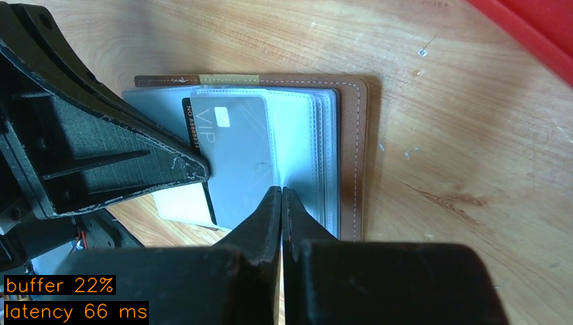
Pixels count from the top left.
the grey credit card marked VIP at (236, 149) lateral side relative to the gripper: left
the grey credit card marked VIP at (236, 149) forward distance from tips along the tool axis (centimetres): 2
